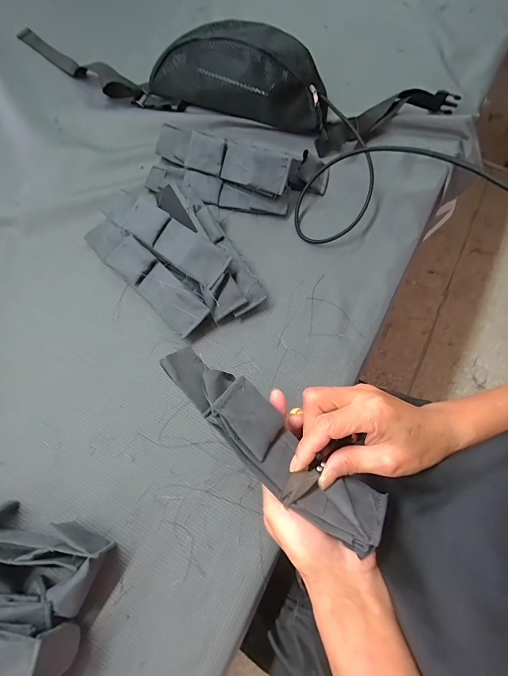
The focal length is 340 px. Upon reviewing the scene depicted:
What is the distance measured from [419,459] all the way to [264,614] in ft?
0.891

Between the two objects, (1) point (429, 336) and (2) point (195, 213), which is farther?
(1) point (429, 336)

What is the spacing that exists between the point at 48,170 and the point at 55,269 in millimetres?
169

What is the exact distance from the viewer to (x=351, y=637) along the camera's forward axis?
0.688 feet

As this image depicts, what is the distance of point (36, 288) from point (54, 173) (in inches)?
7.33

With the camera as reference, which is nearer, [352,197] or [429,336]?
[352,197]

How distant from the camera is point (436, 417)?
25.8 centimetres

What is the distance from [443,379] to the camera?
1.281 m

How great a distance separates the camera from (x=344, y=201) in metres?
0.503

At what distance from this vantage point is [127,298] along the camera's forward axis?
41.4 centimetres

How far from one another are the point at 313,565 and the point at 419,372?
1228 millimetres

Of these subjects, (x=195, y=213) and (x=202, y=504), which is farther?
(x=195, y=213)

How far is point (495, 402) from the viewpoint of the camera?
0.901 ft

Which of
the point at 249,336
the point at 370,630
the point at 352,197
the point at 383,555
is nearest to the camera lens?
the point at 370,630

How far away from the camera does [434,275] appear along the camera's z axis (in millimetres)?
1463

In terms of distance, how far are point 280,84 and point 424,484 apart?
57.6cm

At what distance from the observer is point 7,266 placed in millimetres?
425

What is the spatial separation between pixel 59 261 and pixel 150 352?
0.588 ft

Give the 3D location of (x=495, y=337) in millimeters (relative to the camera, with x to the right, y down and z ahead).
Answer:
(978, -1, 1361)

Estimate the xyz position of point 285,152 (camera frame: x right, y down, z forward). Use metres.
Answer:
(0.047, -0.280, 0.507)

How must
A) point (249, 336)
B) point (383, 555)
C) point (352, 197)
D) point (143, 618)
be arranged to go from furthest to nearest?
point (352, 197), point (249, 336), point (143, 618), point (383, 555)

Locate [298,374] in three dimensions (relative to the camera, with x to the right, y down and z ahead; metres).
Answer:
(0.053, 0.043, 0.393)

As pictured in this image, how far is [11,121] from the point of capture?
1.726ft
